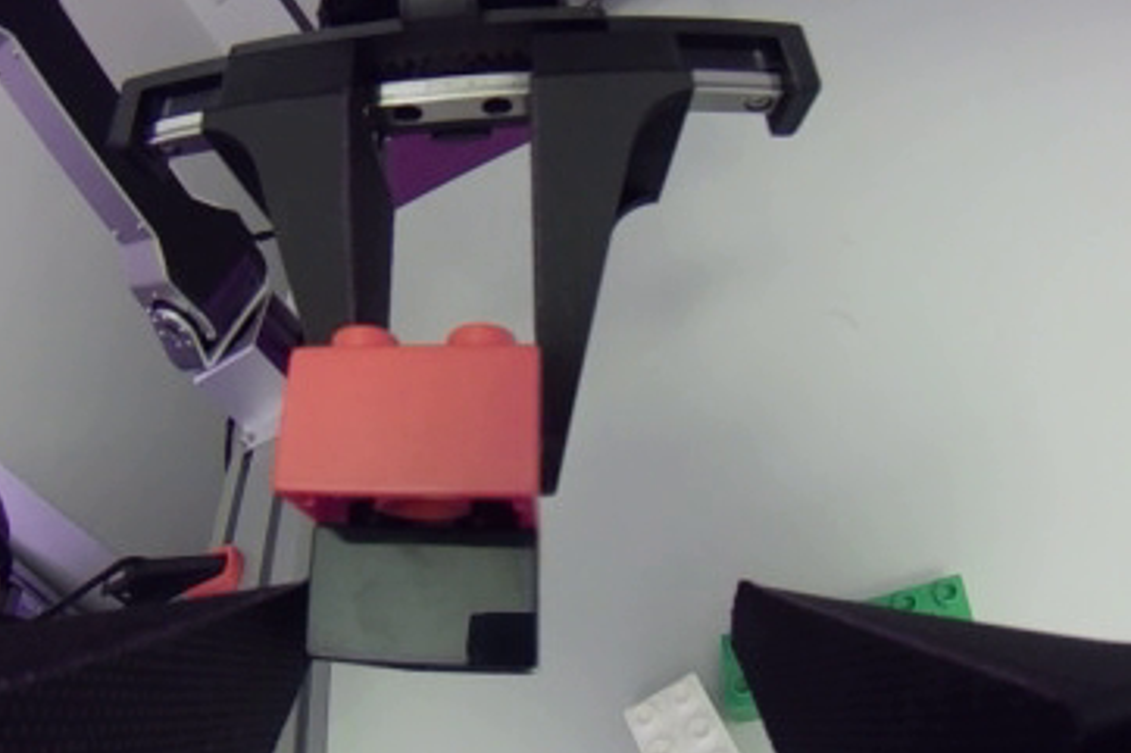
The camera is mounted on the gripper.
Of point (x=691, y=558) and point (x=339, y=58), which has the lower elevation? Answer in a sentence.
Of point (x=691, y=558) and point (x=339, y=58), point (x=691, y=558) is lower.
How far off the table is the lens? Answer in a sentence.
The camera is 10.5 inches above the table.
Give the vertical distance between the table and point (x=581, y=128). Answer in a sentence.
Point (x=581, y=128) is 8.5 inches above the table.
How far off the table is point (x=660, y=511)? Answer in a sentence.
Measured up from the table, point (x=660, y=511) is at 0.0 inches.
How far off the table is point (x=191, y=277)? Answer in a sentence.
Measured up from the table, point (x=191, y=277) is at 6.1 inches.
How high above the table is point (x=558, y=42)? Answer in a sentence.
Relative to the table, the height of point (x=558, y=42) is 8.9 inches.
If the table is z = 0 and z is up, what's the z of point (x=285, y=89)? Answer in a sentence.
Measured up from the table, point (x=285, y=89) is at 9.7 inches.
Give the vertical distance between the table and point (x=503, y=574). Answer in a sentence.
Measured up from the table, point (x=503, y=574) is at 7.5 inches.
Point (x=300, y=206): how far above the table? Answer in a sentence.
Relative to the table, the height of point (x=300, y=206) is 9.1 inches.
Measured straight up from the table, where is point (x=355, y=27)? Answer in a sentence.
Relative to the table, the height of point (x=355, y=27) is 9.8 inches.
